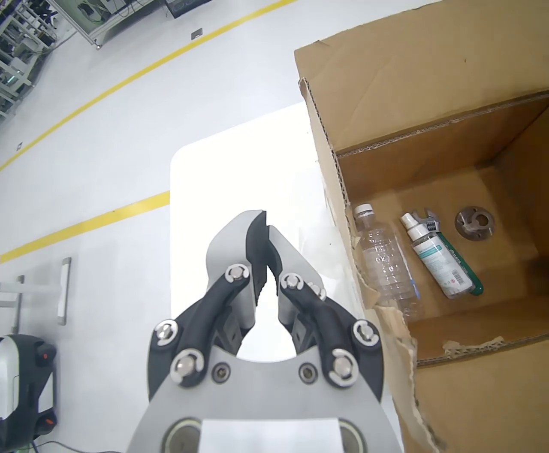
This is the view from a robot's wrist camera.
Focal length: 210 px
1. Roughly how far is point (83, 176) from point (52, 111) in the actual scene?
About 150.7cm.
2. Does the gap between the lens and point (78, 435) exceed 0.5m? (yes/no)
Yes.
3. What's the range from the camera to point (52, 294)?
About 143.8cm.
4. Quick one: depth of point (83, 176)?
About 168.5cm.
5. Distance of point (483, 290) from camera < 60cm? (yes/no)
Yes.
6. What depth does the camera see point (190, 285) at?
About 43.9cm.
